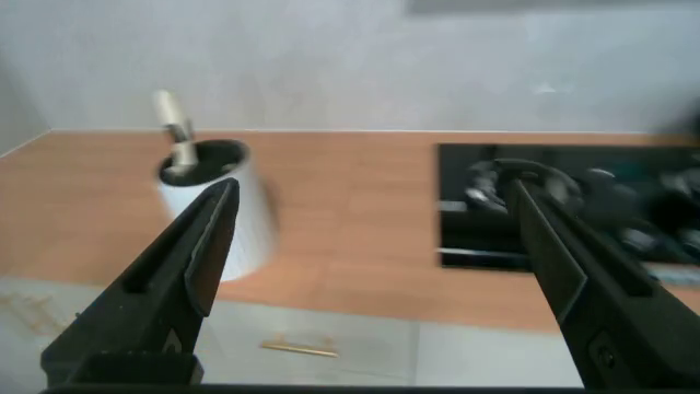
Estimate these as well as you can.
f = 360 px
Please compare the holder at pixel (251, 223) and the point at (461, 36) and say which is nearer to the camera. holder at pixel (251, 223)
From the camera's point of view, is the point at (191, 19) or the point at (383, 366) farther away? point at (191, 19)
Out of the point at (302, 372) and the point at (463, 310), which is closer in? point at (463, 310)
